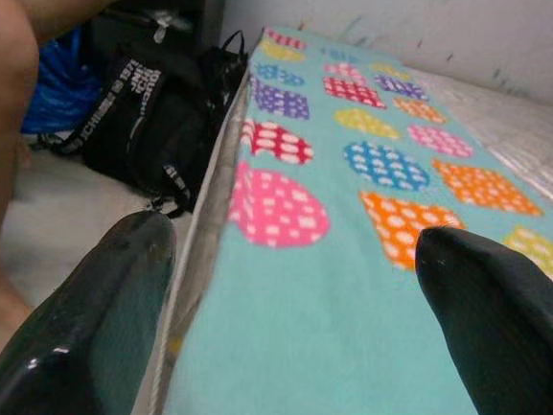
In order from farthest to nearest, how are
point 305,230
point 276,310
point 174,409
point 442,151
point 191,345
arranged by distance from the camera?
point 442,151, point 305,230, point 276,310, point 191,345, point 174,409

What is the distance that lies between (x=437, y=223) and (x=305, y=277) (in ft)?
0.69

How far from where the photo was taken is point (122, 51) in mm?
964

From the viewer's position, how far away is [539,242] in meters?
0.46

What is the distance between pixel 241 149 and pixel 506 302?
0.41m

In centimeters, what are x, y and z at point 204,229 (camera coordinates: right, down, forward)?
(-7.1, 2.2, 38.5)

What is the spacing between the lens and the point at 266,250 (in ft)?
1.09

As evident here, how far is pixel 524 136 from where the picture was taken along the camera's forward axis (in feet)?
2.98

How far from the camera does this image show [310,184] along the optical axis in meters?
0.45

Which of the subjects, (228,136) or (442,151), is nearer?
(228,136)

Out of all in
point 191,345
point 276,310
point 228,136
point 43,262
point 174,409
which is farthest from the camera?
point 43,262

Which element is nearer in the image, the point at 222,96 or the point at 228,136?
the point at 228,136

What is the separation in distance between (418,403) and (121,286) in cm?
23.3

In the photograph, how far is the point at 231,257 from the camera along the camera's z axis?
30.7cm

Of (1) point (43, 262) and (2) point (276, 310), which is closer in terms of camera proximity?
(2) point (276, 310)

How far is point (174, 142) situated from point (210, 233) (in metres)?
0.68

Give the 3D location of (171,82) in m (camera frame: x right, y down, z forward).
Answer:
(-0.260, -0.306, 0.962)

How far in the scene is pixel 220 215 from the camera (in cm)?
36.4

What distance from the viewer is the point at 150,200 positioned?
1.00 m

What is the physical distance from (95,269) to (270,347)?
0.647 feet

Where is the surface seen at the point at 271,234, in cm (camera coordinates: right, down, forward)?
(-0.5, 2.4, 35.2)

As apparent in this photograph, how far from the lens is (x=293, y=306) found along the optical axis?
0.28 m

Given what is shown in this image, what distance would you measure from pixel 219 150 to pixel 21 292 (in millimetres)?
490
